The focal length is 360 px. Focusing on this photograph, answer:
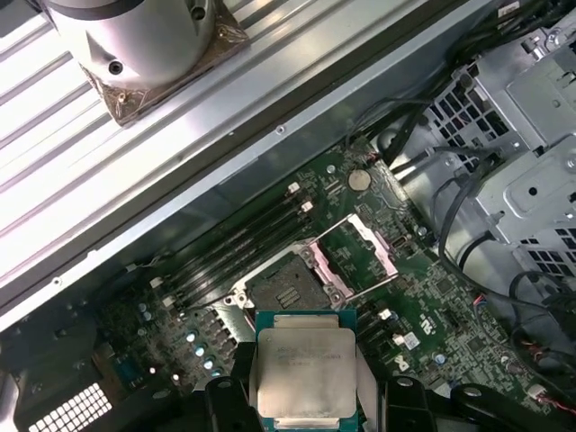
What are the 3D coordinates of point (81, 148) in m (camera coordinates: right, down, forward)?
(-0.211, -0.074, 0.365)

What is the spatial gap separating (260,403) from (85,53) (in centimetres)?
33.0

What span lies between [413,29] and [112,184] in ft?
1.00

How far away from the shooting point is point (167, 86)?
1.169 feet

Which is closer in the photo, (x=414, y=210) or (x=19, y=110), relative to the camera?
(x=414, y=210)

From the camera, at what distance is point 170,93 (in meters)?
0.36

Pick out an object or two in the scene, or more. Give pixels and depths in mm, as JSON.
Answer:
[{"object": "cpu", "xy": [306, 373], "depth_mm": 153}]

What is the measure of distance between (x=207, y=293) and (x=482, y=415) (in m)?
0.26

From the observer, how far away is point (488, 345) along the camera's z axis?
318 mm

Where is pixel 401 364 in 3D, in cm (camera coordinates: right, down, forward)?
(10.4, 13.0, 31.8)

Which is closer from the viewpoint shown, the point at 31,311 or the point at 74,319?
the point at 31,311

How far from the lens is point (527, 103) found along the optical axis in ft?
0.82

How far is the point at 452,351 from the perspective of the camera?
1.043 ft

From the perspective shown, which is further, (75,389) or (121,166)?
(121,166)

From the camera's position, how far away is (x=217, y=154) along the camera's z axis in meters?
0.18

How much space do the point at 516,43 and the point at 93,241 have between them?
30.6 centimetres

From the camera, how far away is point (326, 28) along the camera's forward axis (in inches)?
14.40

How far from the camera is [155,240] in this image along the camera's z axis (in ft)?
0.87
